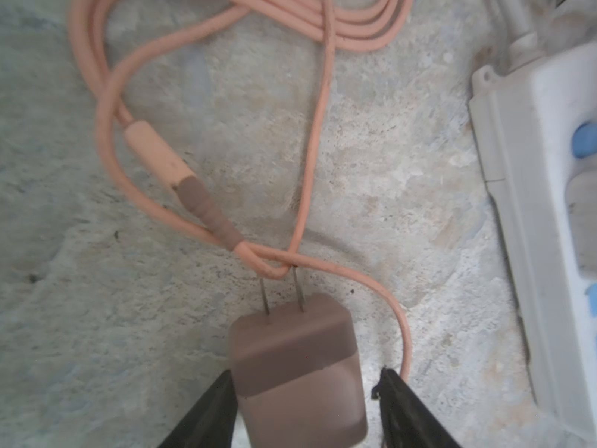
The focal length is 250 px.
Euclidean the brown plug adapter seen at (292, 340)–the point at (194, 435) (cm) ... 3.2
Distance (the point at (572, 205), the point at (506, 297)) (cm) ... 5.7
the brown plug adapter seen at (292, 340) or the point at (506, 297) in front ... brown plug adapter seen at (292, 340)
range to the point at (533, 219) (cm) ... 11.1
